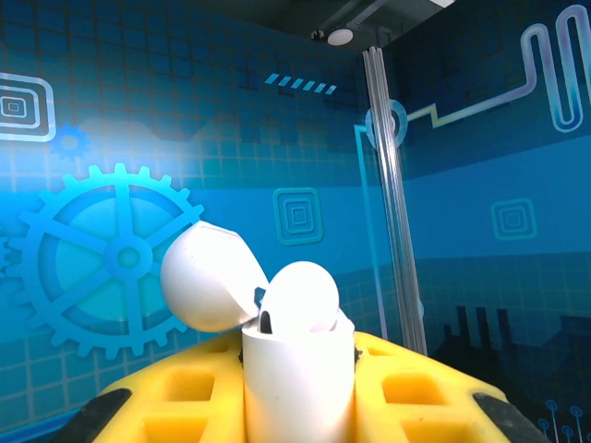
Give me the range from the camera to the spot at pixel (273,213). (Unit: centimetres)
70 centimetres

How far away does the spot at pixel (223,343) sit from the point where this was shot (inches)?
3 inches

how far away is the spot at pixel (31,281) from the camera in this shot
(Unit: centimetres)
47 centimetres

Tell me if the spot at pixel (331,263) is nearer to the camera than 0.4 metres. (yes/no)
No

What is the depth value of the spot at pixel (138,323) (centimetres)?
54 centimetres

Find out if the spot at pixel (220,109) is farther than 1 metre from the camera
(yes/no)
No

